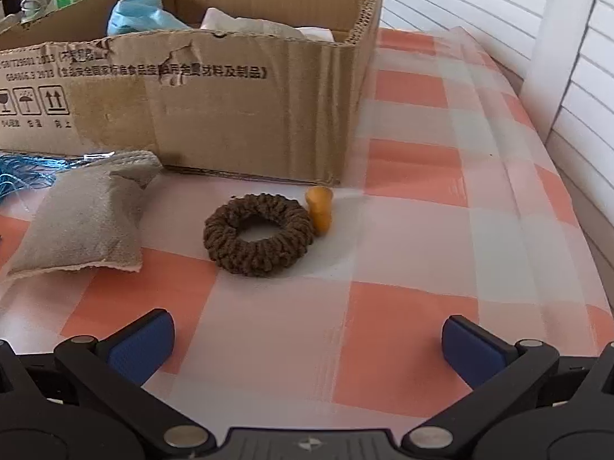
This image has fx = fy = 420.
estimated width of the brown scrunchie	46mm
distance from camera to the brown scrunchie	168mm
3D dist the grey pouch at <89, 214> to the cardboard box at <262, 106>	90mm
